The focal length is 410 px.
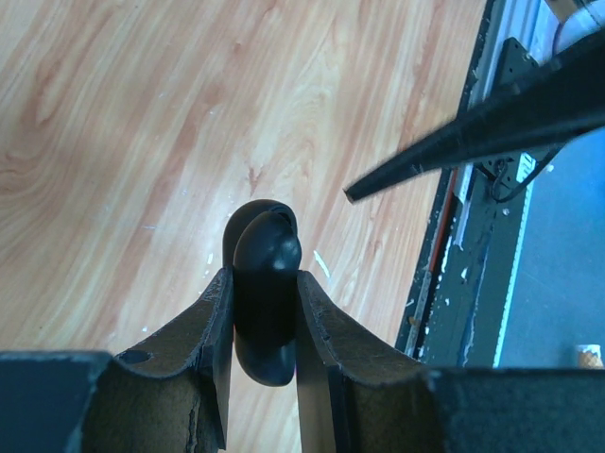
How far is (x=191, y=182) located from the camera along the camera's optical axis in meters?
0.308

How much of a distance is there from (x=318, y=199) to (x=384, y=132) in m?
0.113

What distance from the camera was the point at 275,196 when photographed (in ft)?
1.141

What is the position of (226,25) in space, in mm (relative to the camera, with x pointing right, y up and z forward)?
(-64, 166, 335)

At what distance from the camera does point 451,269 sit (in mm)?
467

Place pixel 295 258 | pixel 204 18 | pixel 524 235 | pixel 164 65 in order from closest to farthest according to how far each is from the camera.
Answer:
pixel 295 258, pixel 164 65, pixel 204 18, pixel 524 235

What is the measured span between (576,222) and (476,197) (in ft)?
0.745

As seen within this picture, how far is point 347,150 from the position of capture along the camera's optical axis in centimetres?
39.6

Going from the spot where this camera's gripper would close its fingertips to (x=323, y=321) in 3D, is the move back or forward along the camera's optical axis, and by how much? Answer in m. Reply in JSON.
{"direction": "back", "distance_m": 0.051}

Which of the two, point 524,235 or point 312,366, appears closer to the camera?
point 312,366

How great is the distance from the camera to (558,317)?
1.885 feet

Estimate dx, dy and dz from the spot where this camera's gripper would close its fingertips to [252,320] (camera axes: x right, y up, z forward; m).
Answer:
(-0.003, -0.012, -0.015)

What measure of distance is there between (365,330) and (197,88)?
27.7cm

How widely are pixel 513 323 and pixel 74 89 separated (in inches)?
20.80

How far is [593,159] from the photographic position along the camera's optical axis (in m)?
0.666

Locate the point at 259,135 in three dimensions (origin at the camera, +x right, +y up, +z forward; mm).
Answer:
(-37, 77, 344)

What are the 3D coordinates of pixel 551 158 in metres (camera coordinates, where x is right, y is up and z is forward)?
(0.344, 0.095, 0.592)

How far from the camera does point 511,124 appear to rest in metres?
0.101

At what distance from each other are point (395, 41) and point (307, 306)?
41.4 cm

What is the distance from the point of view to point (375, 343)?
8.5 cm

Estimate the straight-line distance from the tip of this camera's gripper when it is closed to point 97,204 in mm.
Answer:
178

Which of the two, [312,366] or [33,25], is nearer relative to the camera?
[312,366]

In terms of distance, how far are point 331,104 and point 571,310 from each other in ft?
1.527

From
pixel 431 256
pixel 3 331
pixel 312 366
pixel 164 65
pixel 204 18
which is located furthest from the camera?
pixel 431 256

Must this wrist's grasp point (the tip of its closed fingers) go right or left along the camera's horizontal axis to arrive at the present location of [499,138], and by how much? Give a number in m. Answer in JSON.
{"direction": "right", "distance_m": 0.061}

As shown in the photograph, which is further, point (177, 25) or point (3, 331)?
point (177, 25)

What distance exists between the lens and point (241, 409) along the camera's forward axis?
0.316 m
